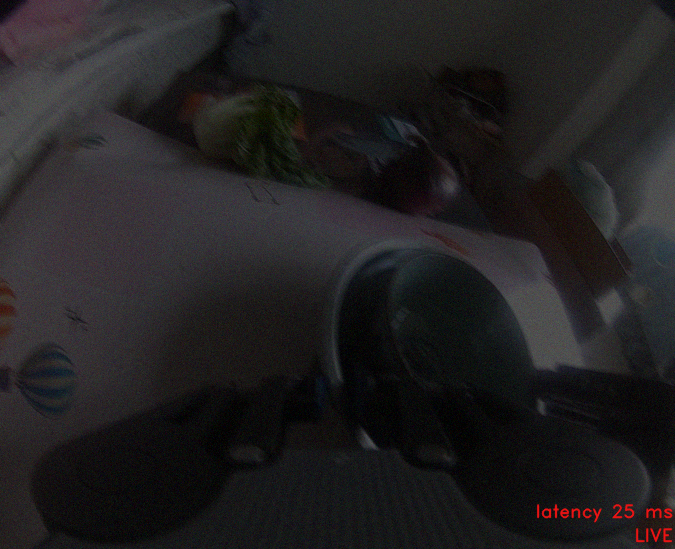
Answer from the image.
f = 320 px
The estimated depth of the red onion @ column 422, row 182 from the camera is thirty-five centimetres.
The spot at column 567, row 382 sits fifteen centimetres from the camera.
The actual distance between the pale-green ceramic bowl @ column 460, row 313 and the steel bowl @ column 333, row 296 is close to ten centimetres.
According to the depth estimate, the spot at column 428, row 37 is one hundred eleven centimetres from the camera.
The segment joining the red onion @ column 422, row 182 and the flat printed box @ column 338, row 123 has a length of twenty-three centimetres.
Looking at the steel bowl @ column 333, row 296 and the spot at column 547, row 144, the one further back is the spot at column 547, row 144.
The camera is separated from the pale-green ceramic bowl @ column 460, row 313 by twenty centimetres.
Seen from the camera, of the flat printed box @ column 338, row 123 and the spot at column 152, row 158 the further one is the flat printed box @ column 338, row 123.
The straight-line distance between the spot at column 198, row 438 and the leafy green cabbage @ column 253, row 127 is thirty centimetres.
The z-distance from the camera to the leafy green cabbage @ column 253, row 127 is twenty-eight centimetres.
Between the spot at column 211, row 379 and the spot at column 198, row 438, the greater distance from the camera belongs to the spot at column 211, row 379.
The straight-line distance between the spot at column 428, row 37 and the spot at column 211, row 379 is one hundred sixty-five centimetres.
